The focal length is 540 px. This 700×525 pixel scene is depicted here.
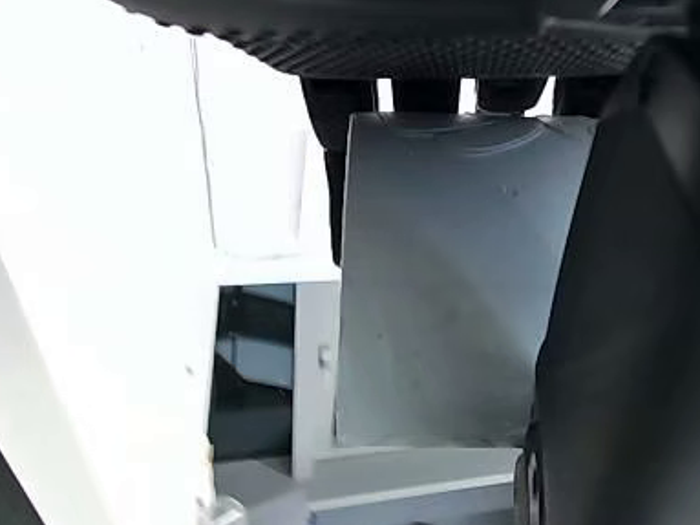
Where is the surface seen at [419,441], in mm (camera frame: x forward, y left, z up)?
(103, -13, -33)

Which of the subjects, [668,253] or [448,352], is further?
[448,352]

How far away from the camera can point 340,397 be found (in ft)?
0.342

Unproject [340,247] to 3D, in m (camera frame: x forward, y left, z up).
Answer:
(0.112, 0.002, 0.003)

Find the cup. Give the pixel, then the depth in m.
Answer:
(446, 291), 0.096 m

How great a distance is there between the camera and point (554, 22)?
0.052 m

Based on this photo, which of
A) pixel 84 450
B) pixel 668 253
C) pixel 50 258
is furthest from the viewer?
pixel 84 450

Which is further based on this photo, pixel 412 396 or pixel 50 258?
pixel 50 258

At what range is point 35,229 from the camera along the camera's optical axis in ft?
0.911

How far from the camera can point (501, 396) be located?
9.6 centimetres

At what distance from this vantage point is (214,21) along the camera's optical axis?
0.205ft

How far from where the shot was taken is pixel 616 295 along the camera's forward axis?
0.055 m

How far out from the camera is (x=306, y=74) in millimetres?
95

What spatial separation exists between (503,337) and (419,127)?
0.041 m

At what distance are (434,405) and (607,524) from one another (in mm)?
40

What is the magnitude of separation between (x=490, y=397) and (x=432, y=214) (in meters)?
0.034

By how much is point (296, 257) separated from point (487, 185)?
965 millimetres

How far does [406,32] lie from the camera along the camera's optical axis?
59 mm
